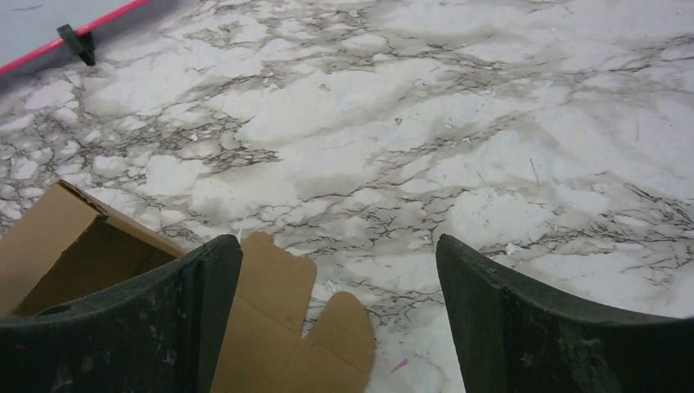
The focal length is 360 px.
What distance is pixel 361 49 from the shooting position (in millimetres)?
342

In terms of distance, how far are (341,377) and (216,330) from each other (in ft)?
0.392

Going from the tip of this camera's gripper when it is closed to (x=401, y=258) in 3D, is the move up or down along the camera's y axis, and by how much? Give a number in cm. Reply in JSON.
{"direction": "down", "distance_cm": 2.2}

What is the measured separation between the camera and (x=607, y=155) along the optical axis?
25.5 centimetres

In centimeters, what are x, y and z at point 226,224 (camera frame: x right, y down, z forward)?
(-9.6, 2.0, 27.7)

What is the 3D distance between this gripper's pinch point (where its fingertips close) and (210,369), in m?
0.064

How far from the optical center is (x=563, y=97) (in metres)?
0.283

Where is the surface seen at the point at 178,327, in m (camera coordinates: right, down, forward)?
(-0.047, 0.036, 0.098)

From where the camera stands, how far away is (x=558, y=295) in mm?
82

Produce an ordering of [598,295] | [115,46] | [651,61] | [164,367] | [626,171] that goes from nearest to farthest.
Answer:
1. [164,367]
2. [598,295]
3. [626,171]
4. [651,61]
5. [115,46]

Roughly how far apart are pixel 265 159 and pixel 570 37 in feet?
0.942

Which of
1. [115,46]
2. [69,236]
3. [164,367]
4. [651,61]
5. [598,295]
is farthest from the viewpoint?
[115,46]

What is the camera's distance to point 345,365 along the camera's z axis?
21.9cm

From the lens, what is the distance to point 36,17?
369 millimetres

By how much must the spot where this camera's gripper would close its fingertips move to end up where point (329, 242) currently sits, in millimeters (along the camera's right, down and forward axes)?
(-9, 13, 108)

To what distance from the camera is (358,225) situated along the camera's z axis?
0.853 ft

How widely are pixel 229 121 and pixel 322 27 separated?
0.140m

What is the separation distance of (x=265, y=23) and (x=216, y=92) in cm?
10.2

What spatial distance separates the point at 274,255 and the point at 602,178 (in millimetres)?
240

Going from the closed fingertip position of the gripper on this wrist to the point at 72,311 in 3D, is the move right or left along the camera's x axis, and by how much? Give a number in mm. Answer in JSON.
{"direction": "left", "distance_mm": 52}

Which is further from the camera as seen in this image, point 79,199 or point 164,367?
point 79,199

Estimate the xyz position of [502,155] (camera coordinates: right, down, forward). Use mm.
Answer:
(116, -32, 267)

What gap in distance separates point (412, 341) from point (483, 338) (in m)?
0.132

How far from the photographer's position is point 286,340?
231 mm

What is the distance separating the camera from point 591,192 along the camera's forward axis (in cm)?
24.4

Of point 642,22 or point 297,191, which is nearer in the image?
point 297,191

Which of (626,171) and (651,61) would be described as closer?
(626,171)
